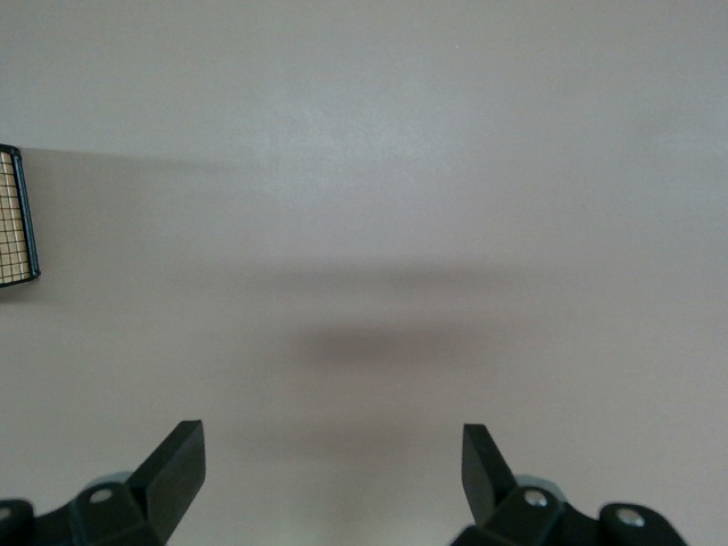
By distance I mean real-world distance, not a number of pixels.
How far is the spot at pixel x=527, y=372 from the spot at pixel x=212, y=126? Answer: Approx. 19.5 inches
I'd like to know the distance between the spot at pixel x=33, y=292 and the spot at pixel x=99, y=113. Answer: Approx. 9.3 inches
What depth would a depth sensor at the camera report for the spot at pixel x=462, y=171? Answer: Approx. 20.7 inches
Determine the distance from the spot at pixel x=462, y=171 to the spot at pixel x=232, y=238. Answer: Approx. 11.4 inches
distance from camera to the spot at pixel x=527, y=372? Answer: Approx. 22.4 inches
In this picture, how far from the camera is the spot at pixel x=232, y=238? Answer: Approx. 21.1 inches
